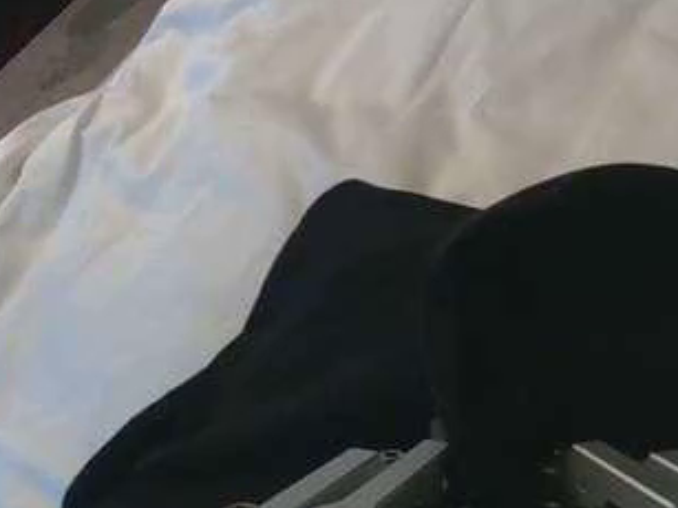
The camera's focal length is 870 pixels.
Q: How much depth separates the surface at (489, 381) from the surface at (153, 173)? Answer in cm.
A: 33.3
Q: Estimate depth: the surface at (341, 195). Answer in cm.
A: 36.7
Q: Say the depth of the surface at (323, 177). Answer in cm.
A: 41.7
Q: Depth reading at the surface at (621, 378)? Answer in cm.
A: 18.3
Q: I need to know which is nearer the camera, the surface at (551, 27) or the surface at (131, 93).
A: surface at (551, 27)
